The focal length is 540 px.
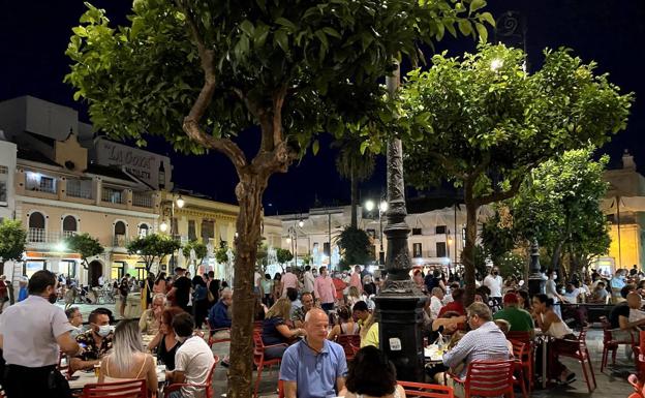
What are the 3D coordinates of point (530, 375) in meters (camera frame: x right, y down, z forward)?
(2.90, 2.46, 7.50)

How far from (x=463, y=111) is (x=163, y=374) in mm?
5873

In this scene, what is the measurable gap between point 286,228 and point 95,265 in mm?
32173

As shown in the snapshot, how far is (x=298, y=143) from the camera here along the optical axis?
515 centimetres

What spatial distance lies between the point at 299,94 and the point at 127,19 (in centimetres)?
164

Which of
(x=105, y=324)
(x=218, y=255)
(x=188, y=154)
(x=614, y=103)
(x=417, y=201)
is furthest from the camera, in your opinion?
(x=417, y=201)

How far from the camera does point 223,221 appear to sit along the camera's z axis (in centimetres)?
5400

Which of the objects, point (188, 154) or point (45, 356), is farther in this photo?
point (188, 154)

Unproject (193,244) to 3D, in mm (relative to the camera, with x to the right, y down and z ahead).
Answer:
(-9988, 3530, 41875)

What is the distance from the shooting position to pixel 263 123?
4.32 meters

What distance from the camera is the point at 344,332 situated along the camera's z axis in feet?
29.9

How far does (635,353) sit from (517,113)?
174 inches

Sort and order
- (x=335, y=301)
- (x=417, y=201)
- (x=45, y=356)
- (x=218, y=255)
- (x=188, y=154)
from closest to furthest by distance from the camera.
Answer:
(x=45, y=356), (x=188, y=154), (x=335, y=301), (x=218, y=255), (x=417, y=201)

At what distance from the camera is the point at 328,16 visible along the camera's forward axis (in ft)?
10.9

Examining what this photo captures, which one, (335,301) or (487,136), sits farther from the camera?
(335,301)

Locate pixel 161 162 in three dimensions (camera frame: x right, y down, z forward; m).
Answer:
(-15.88, -3.57, 53.31)

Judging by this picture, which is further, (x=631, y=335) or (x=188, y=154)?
(x=631, y=335)

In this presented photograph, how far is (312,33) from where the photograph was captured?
3.23 meters

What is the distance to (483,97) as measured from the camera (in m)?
8.77

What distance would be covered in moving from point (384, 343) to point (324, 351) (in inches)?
94.6

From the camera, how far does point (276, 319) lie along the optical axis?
27.6ft

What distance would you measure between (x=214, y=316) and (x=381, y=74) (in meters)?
7.02

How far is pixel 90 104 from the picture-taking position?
17.1ft
